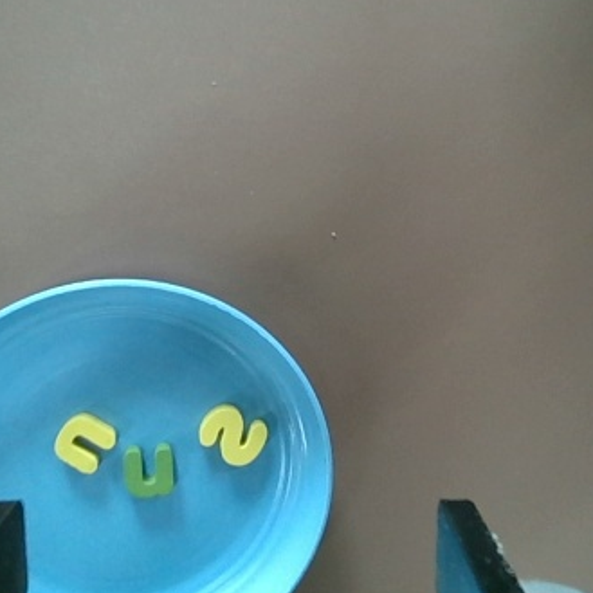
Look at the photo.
how far do I still have to push forward to be even with the blue plate located at (154,584)
Report lengths in inches. Answer in a sentence. Only counting the approach direction, the blue plate located at (154,584) is forward of the fingertip plane by 6.7 inches.
am I lined up on the blue plate located at (154,584) to within 2 inches
Yes or no? No.
